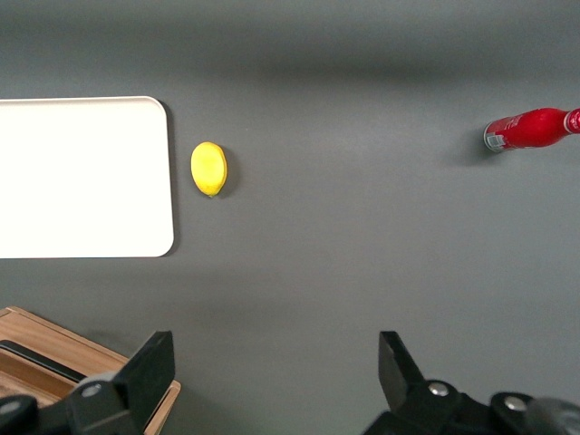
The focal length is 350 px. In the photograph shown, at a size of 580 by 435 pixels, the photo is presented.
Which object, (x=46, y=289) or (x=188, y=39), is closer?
(x=188, y=39)

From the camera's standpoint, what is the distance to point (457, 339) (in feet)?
2.05

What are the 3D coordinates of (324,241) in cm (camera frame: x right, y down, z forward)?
(5.2, 4.1, 60.4)

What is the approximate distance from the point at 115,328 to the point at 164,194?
0.865 feet

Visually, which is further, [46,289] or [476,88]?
[46,289]

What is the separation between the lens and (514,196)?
1.933 ft

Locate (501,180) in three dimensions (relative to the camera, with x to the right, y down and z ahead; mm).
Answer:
(350, -63, 586)

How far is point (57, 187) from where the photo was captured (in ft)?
1.95

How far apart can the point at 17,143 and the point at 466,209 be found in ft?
2.53

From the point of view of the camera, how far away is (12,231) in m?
0.61

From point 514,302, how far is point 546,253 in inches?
3.97

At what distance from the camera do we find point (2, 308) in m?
0.62

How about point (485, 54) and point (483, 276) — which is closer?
point (485, 54)

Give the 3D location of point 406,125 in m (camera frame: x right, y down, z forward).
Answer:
(0.185, -0.153, 0.577)

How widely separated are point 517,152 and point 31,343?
33.79 inches

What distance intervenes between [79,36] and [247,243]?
43.7cm

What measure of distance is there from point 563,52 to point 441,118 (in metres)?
0.22

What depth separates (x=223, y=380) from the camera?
2.097 ft

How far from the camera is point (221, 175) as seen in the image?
55.4 centimetres

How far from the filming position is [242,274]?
61.2cm

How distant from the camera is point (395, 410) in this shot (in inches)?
3.33
